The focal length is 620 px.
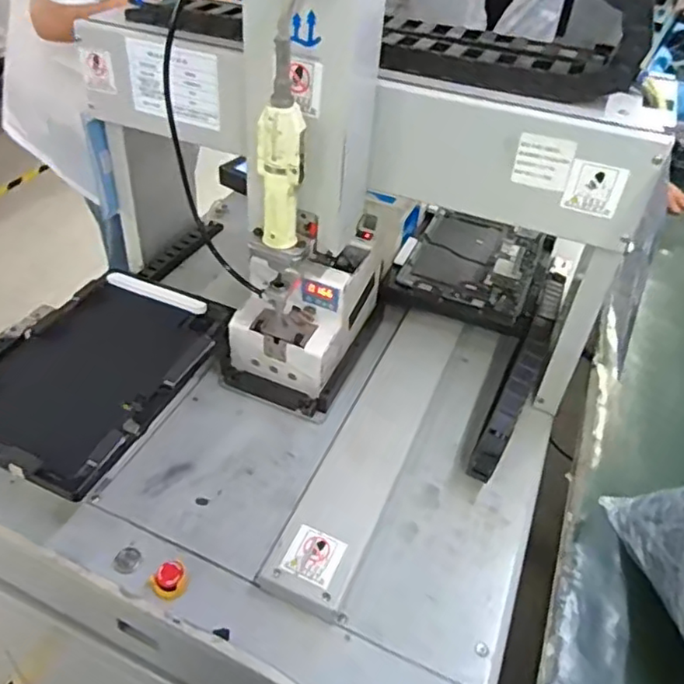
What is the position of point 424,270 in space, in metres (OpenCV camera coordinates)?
(0.111, -0.097, 0.844)

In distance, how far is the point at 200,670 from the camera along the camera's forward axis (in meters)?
0.67

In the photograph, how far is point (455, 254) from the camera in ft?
2.90

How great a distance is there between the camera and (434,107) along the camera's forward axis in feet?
1.95

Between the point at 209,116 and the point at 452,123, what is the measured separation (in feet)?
0.93

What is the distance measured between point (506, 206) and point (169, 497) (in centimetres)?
45.8

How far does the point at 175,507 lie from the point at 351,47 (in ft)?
1.56

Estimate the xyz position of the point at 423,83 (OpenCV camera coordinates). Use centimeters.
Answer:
(7.9, -25.2, 59.7)

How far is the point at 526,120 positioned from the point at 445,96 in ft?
0.26

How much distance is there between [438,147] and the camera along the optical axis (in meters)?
0.62

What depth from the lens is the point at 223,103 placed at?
66.4 cm

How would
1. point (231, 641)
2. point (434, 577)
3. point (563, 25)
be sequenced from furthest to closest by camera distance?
1. point (563, 25)
2. point (434, 577)
3. point (231, 641)

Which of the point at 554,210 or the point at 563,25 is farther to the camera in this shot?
the point at 563,25

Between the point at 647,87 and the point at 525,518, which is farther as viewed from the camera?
the point at 525,518

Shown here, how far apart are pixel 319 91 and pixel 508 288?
1.324ft

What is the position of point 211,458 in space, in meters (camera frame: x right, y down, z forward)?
(-0.143, 0.128, 0.684)

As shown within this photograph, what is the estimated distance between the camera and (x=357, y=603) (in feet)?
1.92

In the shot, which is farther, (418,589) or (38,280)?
(38,280)

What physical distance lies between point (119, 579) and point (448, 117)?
1.765 feet

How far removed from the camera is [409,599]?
59.4 centimetres

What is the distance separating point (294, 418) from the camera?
73.0cm

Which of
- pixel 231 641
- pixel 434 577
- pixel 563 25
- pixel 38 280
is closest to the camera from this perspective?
pixel 231 641

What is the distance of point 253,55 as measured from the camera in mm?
542
